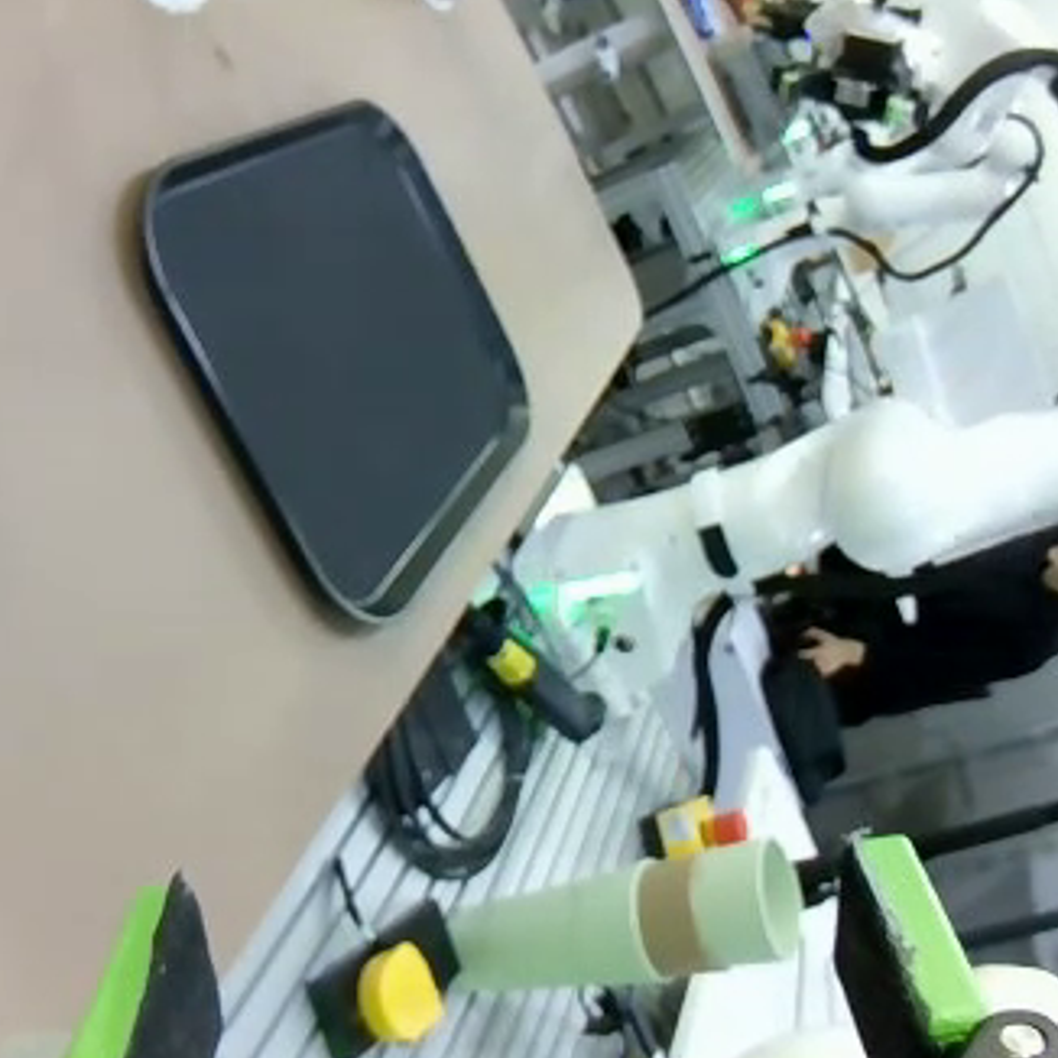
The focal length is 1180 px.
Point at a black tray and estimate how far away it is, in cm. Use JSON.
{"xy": [319, 296], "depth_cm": 67.2}
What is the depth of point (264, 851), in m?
0.49
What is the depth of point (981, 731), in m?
4.11
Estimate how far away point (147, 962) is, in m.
0.11
